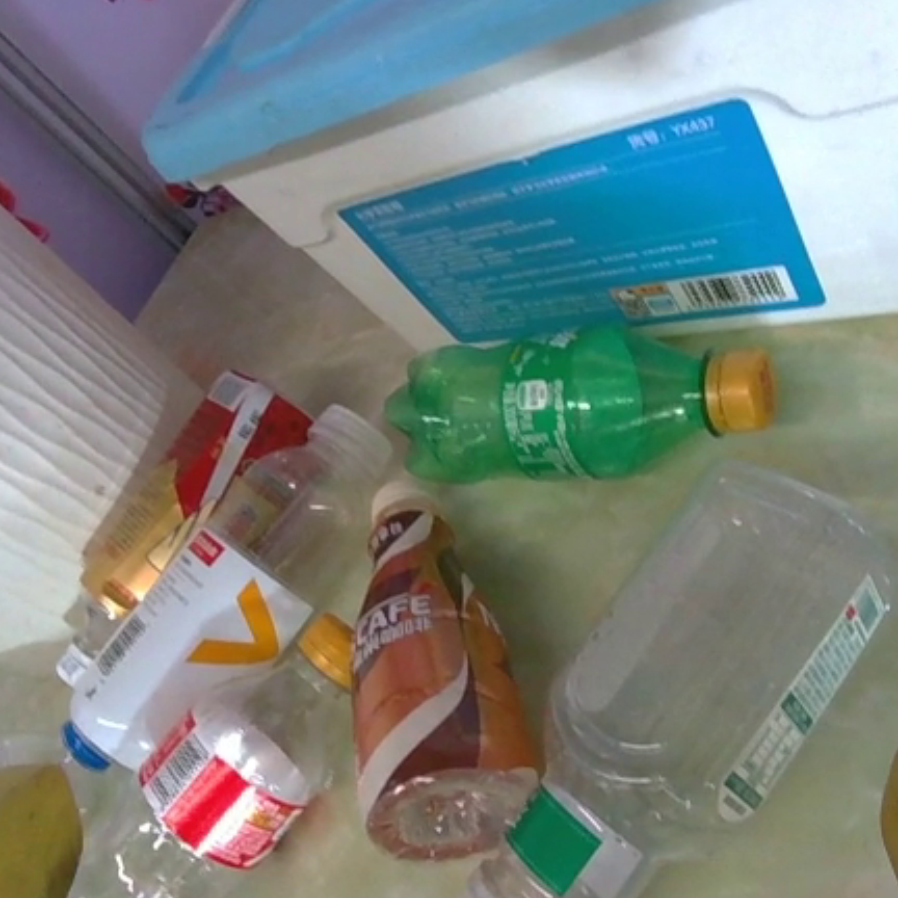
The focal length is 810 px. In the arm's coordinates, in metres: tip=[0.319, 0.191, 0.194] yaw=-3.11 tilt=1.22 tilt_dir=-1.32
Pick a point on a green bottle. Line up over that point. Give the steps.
Green bottle: pixel (543, 406)
Where the gripper would land: below the image
Offset right in the image ≈ -0.037 m
Offset up in the image ≈ 0.189 m
Image right, in the arm's axes = (cos(yaw), sin(yaw)) = (cos(-3.11), sin(-3.11)) = (-1.000, -0.032)
Image up, in the arm's axes = (-sin(yaw), cos(yaw)) = (0.032, -1.000)
Move = offset right × image right + offset up × image up = -0.037 × (-1.000, -0.032) + 0.189 × (0.032, -1.000) = (0.043, -0.188) m
Goal = tip + move = (0.319, 0.191) + (0.043, -0.188) = (0.362, 0.003) m
Length of the move = √(0.043² + (-0.188)²) = 0.193 m
Already lined up (within 0.02 m)? 0.193 ≥ 0.02, so no
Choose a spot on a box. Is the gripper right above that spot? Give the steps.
Box: pixel (874, 167)
Where the gripper would land: below the image
Offset right in the image ≈ 0.092 m
Offset up in the image ≈ 0.199 m
Image right, in the arm's axes = (cos(yaw), sin(yaw)) = (cos(-3.11), sin(-3.11)) = (-1.000, -0.032)
Image up, in the arm's axes = (-sin(yaw), cos(yaw)) = (0.032, -1.000)
Move = offset right × image right + offset up × image up = 0.092 × (-1.000, -0.032) + 0.199 × (0.032, -1.000) = (-0.086, -0.202) m
Goal = tip + move = (0.319, 0.191) + (-0.086, -0.202) = (0.233, -0.011) m
Length of the move = √((-0.086)² + (-0.202)²) = 0.220 m
Lined up (within 0.02 m)? 0.220 ≥ 0.02, so no
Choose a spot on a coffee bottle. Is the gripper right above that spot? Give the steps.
Coffee bottle: pixel (427, 687)
Where the gripper would land: below the image
Offset right in the image ≈ -0.088 m
Offset up in the image ≈ 0.089 m
Image right, in the arm's axes = (cos(yaw), sin(yaw)) = (cos(-3.11), sin(-3.11)) = (-1.000, -0.032)
Image up, in the arm's axes = (-sin(yaw), cos(yaw)) = (0.032, -1.000)
Move = offset right × image right + offset up × image up = -0.088 × (-1.000, -0.032) + 0.089 × (0.032, -1.000) = (0.091, -0.086) m
Goal = tip + move = (0.319, 0.191) + (0.091, -0.086) = (0.410, 0.105) m
Length of the move = √(0.091² + (-0.086)²) = 0.125 m
Lined up (within 0.02 m)? 0.125 ≥ 0.02, so no
